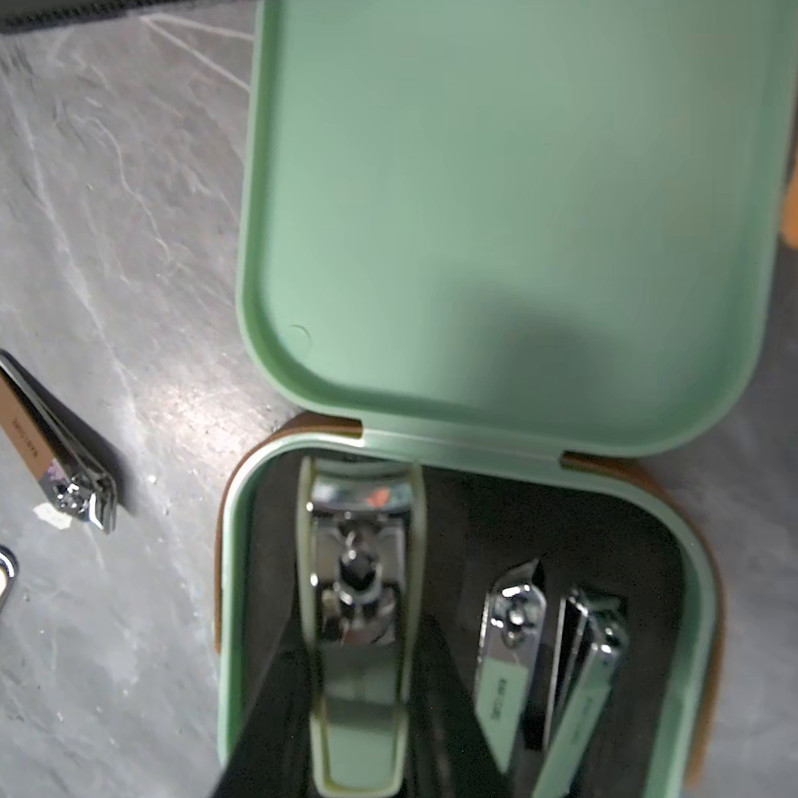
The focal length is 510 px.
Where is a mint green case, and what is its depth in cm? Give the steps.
Location: (522, 115)
Edges: (238, 301), (750, 373)
Apparent size = √((750 − 238)² + (373 − 301)²) = 517 px
Physical size ≈ 11.7 cm
Depth = focal length × physical size ÷ apparent size = 510 × 11.7 ÷ 517 = 11.5 cm
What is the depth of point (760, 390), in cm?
11.2
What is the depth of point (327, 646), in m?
0.082
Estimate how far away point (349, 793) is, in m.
0.084
